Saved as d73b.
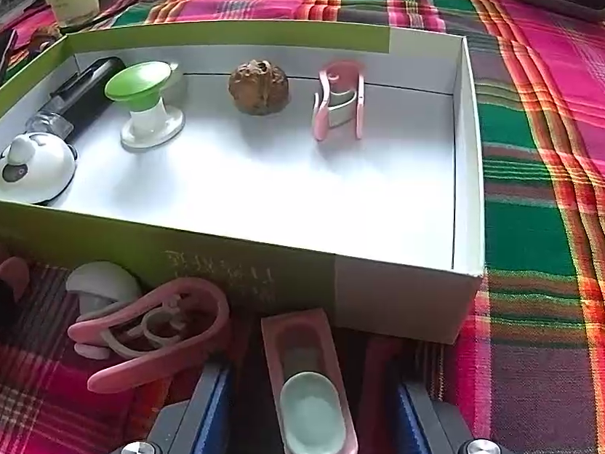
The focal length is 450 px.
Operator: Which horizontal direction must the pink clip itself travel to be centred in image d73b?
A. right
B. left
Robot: A
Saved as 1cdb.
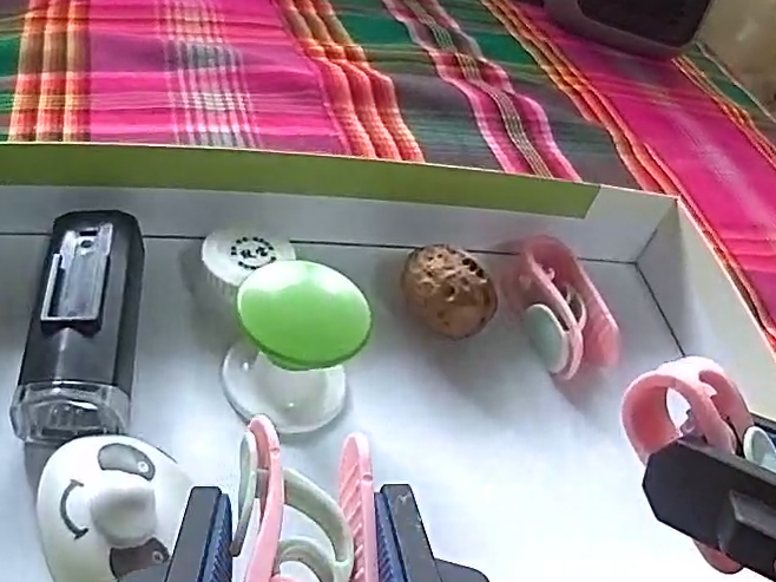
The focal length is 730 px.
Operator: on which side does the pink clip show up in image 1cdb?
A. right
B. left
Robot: A
